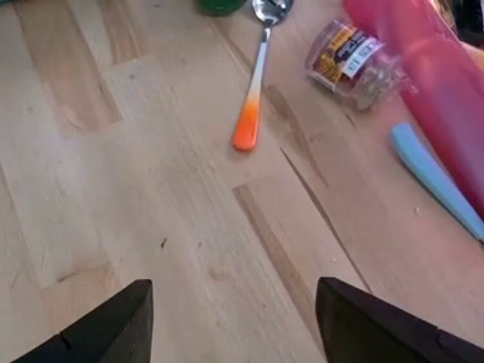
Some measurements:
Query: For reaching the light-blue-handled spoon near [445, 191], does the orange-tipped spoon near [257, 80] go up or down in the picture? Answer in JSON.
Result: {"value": "down"}
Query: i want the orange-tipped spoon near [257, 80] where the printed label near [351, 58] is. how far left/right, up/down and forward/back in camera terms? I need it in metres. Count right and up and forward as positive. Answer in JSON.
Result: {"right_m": 0.056, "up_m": 0.002, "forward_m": -0.036}
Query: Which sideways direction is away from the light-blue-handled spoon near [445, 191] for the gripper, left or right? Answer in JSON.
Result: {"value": "left"}
